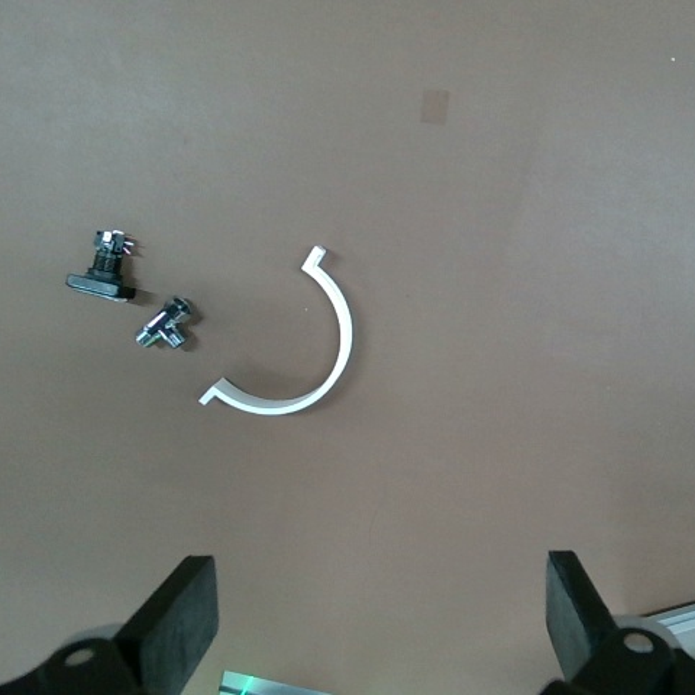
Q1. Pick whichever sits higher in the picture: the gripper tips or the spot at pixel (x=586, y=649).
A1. the gripper tips

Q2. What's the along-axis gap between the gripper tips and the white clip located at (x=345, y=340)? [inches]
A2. 15.0

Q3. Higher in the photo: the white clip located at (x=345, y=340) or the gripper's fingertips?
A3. the white clip located at (x=345, y=340)

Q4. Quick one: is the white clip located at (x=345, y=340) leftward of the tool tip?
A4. yes

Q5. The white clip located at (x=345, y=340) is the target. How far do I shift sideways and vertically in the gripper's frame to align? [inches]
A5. 2.4 to the left; 1.6 up

